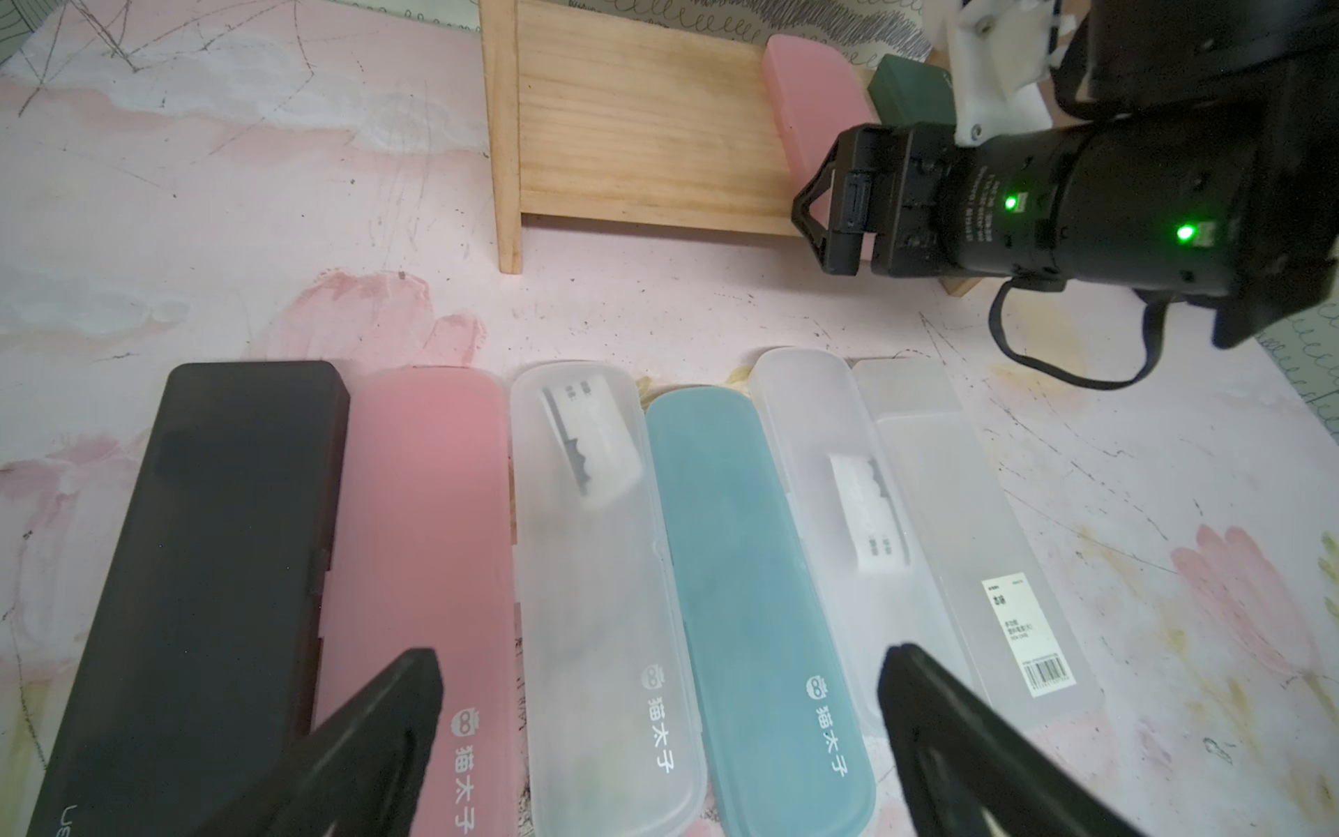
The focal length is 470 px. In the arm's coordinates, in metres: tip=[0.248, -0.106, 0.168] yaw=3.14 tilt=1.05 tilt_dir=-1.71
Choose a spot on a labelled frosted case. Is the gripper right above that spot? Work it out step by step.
Labelled frosted case: pixel (611, 699)
Going straight down, the gripper lands at: (594, 701)
Error right in the image ≈ 0.007 m
Error up in the image ≈ 0.001 m
Image right, in the arm's axes = (cos(yaw), sin(yaw)) = (cos(3.14), sin(3.14)) = (-1.000, 0.002)
Image up, in the arm's axes = (-sin(yaw), cos(yaw)) = (-0.002, -1.000)
Move = error right × image right + error up × image up = 0.007 × (-1.000, 0.002) + 0.001 × (-0.002, -1.000) = (-0.007, -0.001) m
Goal = tip + move = (0.248, -0.106) + (-0.007, -0.001) = (0.241, -0.107) m
Length of the move = √((-0.007)² + (-0.001)²) = 0.007 m
Lined up (within 0.02 m)? 0.007 < 0.02, so yes
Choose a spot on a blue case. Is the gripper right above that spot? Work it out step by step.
Blue case: pixel (792, 774)
Going straight down, the gripper lands at: (594, 701)
Error right in the image ≈ 0.091 m
Error up in the image ≈ -0.027 m
Image right, in the arm's axes = (cos(yaw), sin(yaw)) = (cos(3.14), sin(3.14)) = (-1.000, 0.002)
Image up, in the arm's axes = (-sin(yaw), cos(yaw)) = (-0.002, -1.000)
Move = error right × image right + error up × image up = 0.091 × (-1.000, 0.002) + (-0.027) × (-0.002, -1.000) = (-0.091, 0.027) m
Goal = tip + move = (0.248, -0.106) + (-0.091, 0.027) = (0.157, -0.079) m
Length of the move = √((-0.091)² + 0.027²) = 0.095 m
Lined up (within 0.02 m)? 0.095 ≥ 0.02, so no
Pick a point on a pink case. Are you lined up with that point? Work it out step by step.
Pink case: pixel (420, 562)
Going straight down, the gripper lands at: (594, 701)
Error right in the image ≈ -0.083 m
Error up in the image ≈ 0.051 m
Image right, in the arm's axes = (cos(yaw), sin(yaw)) = (cos(3.14), sin(3.14)) = (-1.000, 0.002)
Image up, in the arm's axes = (-sin(yaw), cos(yaw)) = (-0.002, -1.000)
Move = error right × image right + error up × image up = -0.083 × (-1.000, 0.002) + 0.051 × (-0.002, -1.000) = (0.083, -0.051) m
Goal = tip + move = (0.248, -0.106) + (0.083, -0.051) = (0.331, -0.157) m
Length of the move = √(0.083² + (-0.051)²) = 0.097 m
Lined up (within 0.02 m)? 0.097 ≥ 0.02, so no
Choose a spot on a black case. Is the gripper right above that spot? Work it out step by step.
Black case: pixel (192, 695)
Going straight down, the gripper lands at: (594, 701)
Error right in the image ≈ -0.151 m
Error up in the image ≈ 0.001 m
Image right, in the arm's axes = (cos(yaw), sin(yaw)) = (cos(3.14), sin(3.14)) = (-1.000, 0.002)
Image up, in the arm's axes = (-sin(yaw), cos(yaw)) = (-0.002, -1.000)
Move = error right × image right + error up × image up = -0.151 × (-1.000, 0.002) + 0.001 × (-0.002, -1.000) = (0.151, -0.001) m
Goal = tip + move = (0.248, -0.106) + (0.151, -0.001) = (0.399, -0.107) m
Length of the move = √(0.151² + (-0.001)²) = 0.151 m
Lined up (within 0.02 m)? 0.151 ≥ 0.02, so no
